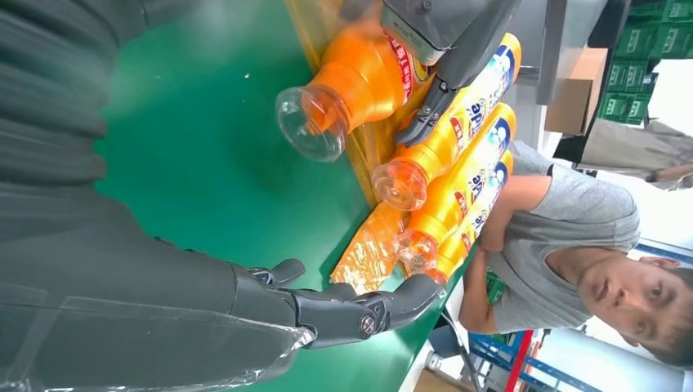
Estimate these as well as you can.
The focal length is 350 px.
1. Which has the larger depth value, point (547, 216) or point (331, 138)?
point (547, 216)
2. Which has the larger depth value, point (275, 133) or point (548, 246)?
point (548, 246)
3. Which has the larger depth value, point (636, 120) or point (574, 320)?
point (636, 120)
